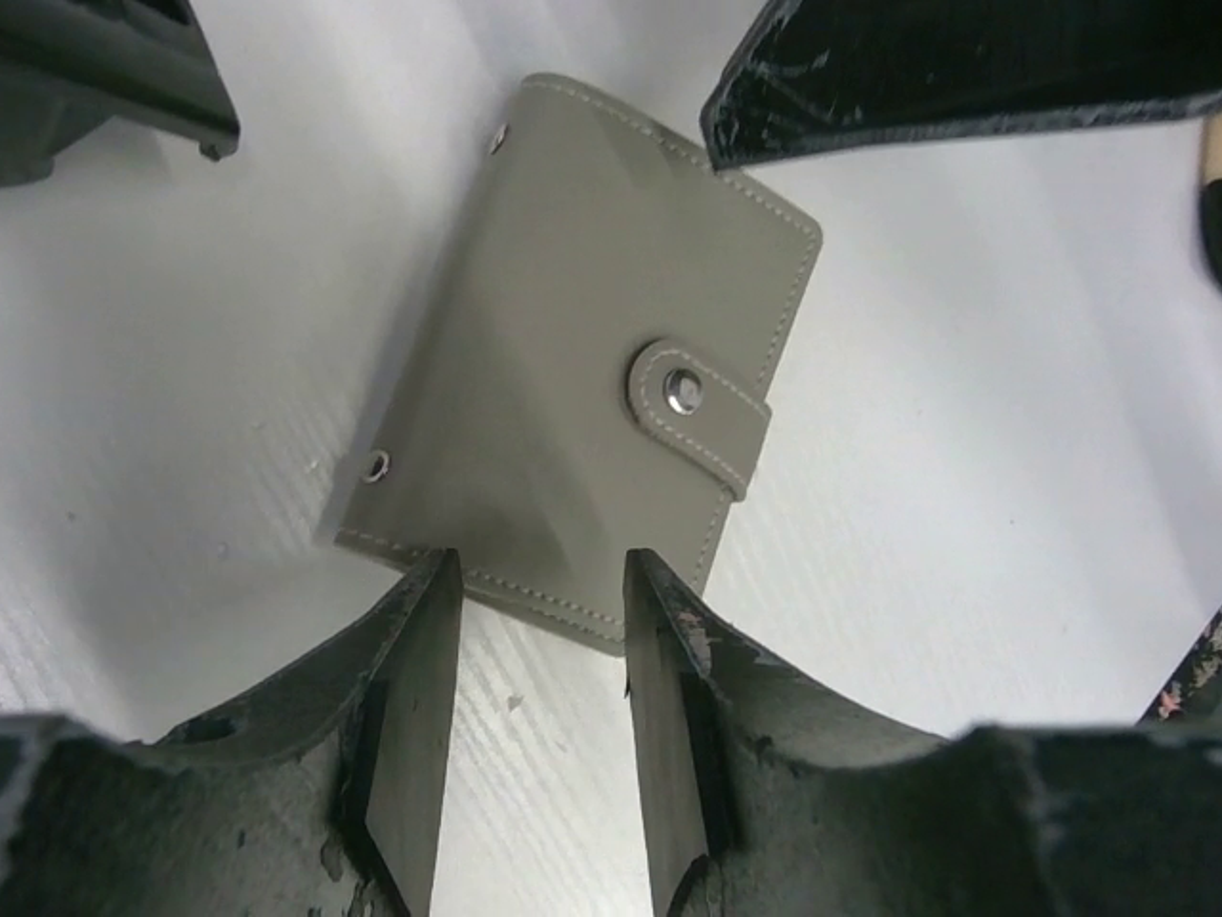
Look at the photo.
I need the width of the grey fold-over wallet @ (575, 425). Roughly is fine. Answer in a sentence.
For the grey fold-over wallet @ (575, 425), the width is 0.08 m.

